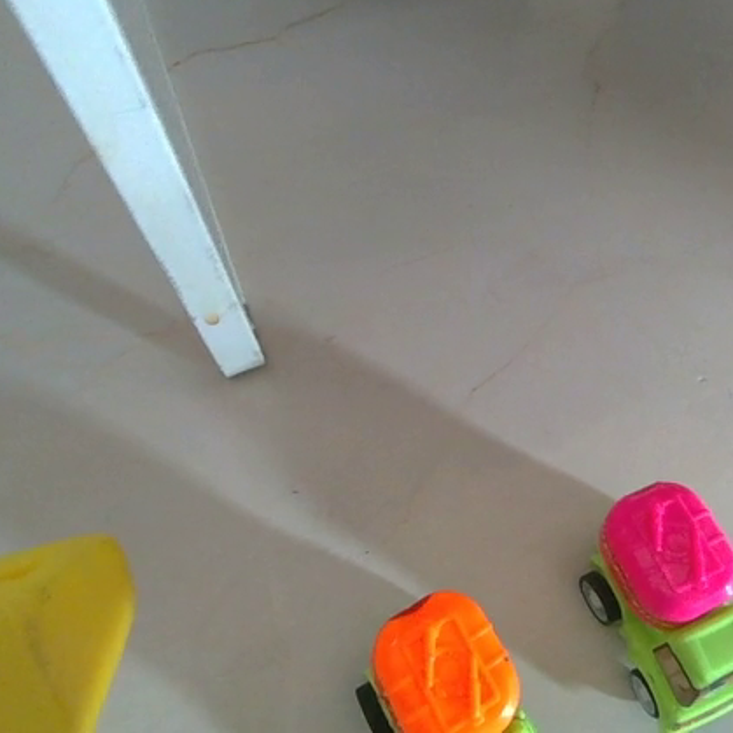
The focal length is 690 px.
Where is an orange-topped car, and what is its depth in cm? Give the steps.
Position in the image: (446, 686)
Edge pixels: (369, 662), (513, 662)
Size in pixels = 513 − 369 = 144 px
Actual size ≈ 2.9 cm
Distance from the camera = focal length × actual size ÷ size in pixels = 690 × 2.9 ÷ 144 = 13.9 cm
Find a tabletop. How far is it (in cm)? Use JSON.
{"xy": [513, 244], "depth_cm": 22.7}
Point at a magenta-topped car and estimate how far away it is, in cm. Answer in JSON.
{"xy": [670, 567], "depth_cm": 14.8}
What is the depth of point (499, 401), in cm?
20.0
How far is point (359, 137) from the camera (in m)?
0.243
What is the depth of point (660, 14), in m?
0.288
